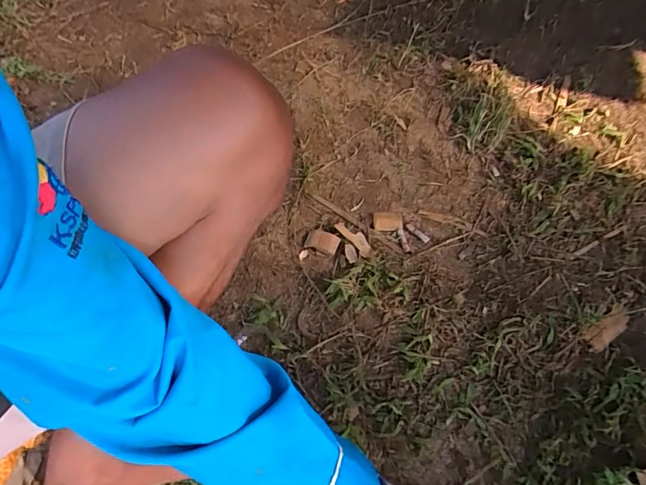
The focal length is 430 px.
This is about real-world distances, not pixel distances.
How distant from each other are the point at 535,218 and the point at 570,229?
0.050 m

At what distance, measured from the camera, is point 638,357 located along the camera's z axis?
1.781ft

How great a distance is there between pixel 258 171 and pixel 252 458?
0.220m

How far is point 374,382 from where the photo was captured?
1.863ft

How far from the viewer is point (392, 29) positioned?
2.823 ft

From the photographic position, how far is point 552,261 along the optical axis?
606 millimetres

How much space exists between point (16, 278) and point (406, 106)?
656mm

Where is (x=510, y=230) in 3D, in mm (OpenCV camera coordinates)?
(273, -18, 633)

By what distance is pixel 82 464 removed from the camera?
0.405 metres

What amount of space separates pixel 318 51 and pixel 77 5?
1.882ft

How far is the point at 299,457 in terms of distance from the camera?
0.350 metres

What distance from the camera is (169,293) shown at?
293mm

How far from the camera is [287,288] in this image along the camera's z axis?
0.635m

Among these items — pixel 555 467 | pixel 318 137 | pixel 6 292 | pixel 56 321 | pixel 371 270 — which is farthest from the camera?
pixel 318 137

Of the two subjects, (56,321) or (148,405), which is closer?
(56,321)

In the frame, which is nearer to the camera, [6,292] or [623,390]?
[6,292]

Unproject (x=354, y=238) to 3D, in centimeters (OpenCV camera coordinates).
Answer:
(4.7, -0.7, 64.3)

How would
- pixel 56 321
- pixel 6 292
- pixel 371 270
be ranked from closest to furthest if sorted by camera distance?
pixel 6 292
pixel 56 321
pixel 371 270

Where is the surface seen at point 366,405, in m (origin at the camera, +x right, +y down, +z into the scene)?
(0.056, 0.207, 0.551)

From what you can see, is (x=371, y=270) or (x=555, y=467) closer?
(x=555, y=467)

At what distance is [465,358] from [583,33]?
0.638 m

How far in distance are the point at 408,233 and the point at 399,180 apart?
0.311 ft

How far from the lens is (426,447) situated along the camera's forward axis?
20.97 inches
